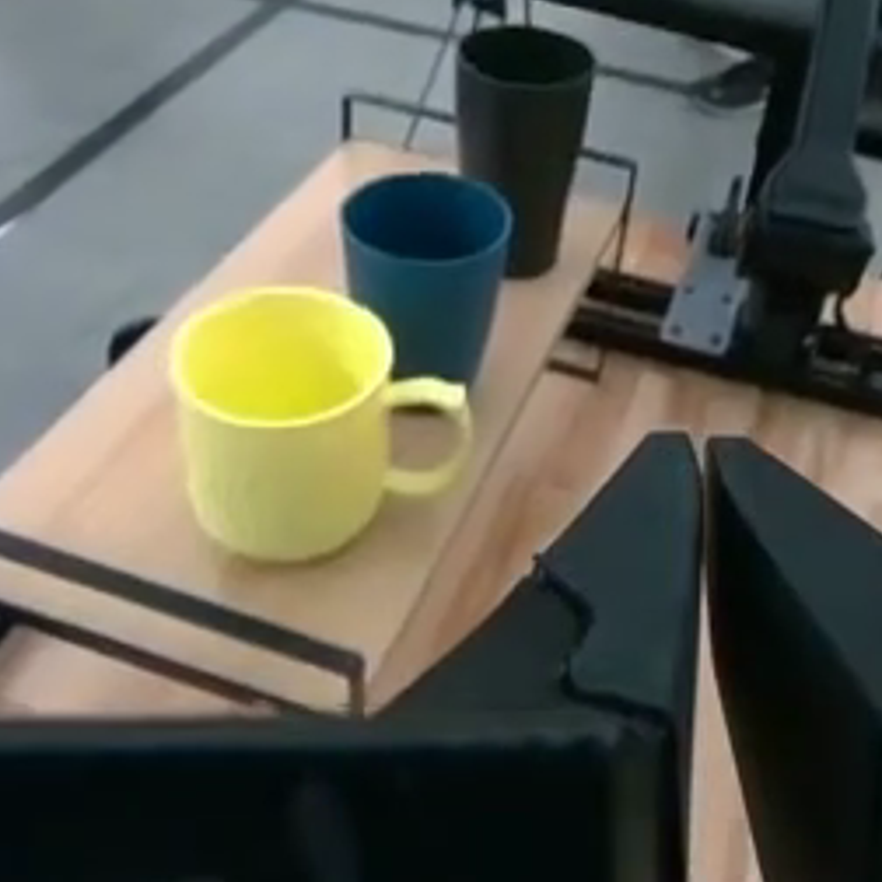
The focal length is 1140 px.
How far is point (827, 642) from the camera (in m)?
0.067
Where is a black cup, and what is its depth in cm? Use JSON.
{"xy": [523, 64], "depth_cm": 64.9}
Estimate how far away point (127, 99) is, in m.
2.672
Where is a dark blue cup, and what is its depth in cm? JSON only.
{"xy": [421, 218], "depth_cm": 55.9}
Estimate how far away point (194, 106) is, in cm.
268.0
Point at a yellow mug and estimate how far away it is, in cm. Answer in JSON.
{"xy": [281, 355], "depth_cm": 49.1}
